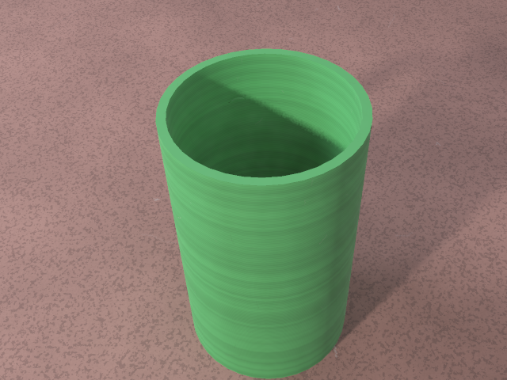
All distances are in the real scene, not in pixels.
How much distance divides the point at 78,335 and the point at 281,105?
0.425 feet

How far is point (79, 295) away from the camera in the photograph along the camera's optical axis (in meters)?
0.270

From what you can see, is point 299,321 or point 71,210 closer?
point 299,321

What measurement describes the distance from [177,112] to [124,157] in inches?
5.63

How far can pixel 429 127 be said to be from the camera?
1.122ft

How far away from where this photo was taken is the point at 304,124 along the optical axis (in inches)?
8.75

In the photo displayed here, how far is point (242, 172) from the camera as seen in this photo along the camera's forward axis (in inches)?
9.57

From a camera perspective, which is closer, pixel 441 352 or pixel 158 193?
pixel 441 352

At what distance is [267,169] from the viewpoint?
244mm

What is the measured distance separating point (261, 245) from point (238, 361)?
2.90 inches

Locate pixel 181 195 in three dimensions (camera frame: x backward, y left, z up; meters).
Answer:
(-0.182, 0.022, -0.002)

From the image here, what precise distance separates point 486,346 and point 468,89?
0.571ft

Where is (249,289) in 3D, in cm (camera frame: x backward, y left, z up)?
(-19.7, 0.1, -3.2)

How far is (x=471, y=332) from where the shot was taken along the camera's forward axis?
0.251 m

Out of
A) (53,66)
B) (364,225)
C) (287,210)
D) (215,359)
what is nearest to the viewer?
(287,210)

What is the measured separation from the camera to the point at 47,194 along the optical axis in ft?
1.032

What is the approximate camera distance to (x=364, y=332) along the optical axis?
0.830ft
